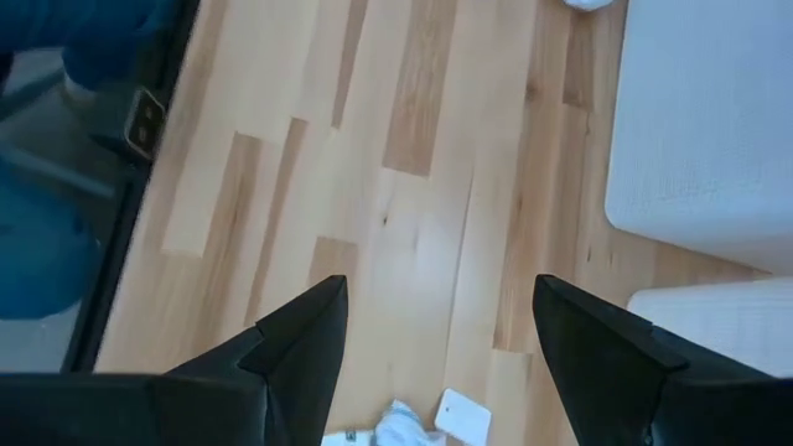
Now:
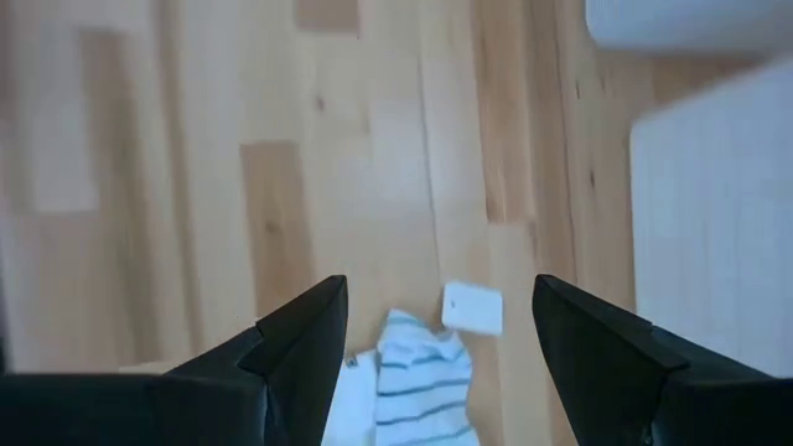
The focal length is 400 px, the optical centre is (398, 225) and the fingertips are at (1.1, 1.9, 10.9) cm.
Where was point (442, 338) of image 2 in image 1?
[432, 437]
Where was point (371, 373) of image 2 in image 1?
out of view
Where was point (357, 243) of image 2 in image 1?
[382, 336]
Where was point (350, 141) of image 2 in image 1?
[399, 254]
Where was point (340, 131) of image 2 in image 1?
[393, 244]
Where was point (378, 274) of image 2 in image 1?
[392, 366]
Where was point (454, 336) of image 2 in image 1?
[441, 439]
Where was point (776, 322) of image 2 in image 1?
out of view
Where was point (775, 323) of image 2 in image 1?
out of view
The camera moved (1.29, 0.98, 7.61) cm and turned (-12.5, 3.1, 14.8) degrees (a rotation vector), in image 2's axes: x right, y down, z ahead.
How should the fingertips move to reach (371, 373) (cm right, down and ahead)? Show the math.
In image 1: out of view, so can't triangulate
Depth ≈ 28.8 cm
Right of the camera = (x − centre x) × depth / focal length = (371 − 398) × 28.8 / 400 = -1.9 cm
Down from the camera = (y − centre y) × depth / focal length = (373 − 225) × 28.8 / 400 = 10.7 cm
From the fingertips = (right, down, depth) − fingertips = (-1.9, 10.7, 28.8) − (1.1, 1.9, 10.9) = (-3.0, 8.8, 17.9) cm
Would the fingertips close on that exact spot? no
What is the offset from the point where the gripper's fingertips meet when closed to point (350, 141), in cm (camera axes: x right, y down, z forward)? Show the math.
In image 1: (399, 254)
Lens distortion: small
Without the rotation = (399, 254) rotated by (12.5, -3.1, -14.8) degrees = (374, 169)
Disparity in y = 169 − 141 = 28 px
Pixels from centre = 169 − 225 = -56 px
Depth = (focal length × move down − pixels from centre × move ahead) / disparity = (400 × 0.98 − (-56) × 7.61) / 28 = (392 − (-426.16)) / 28 = 818.16 / 28 = 29.2 cm
Right of the camera = (x − centre x) × depth / focal length = (350 − 398) × 29.2 / 400 = -3.5 cm
Down from the camera = (y − centre y) × depth / focal length = (141 − 225) × 29.2 / 400 = -6.1 cm
From the fingertips = (right, down, depth) − fingertips = (-3.5, -6.1, 29.2) − (1.1, 1.9, 10.9) = (-4.6, -8.0, 18.3) cm
Would the fingertips close on that exact spot? no
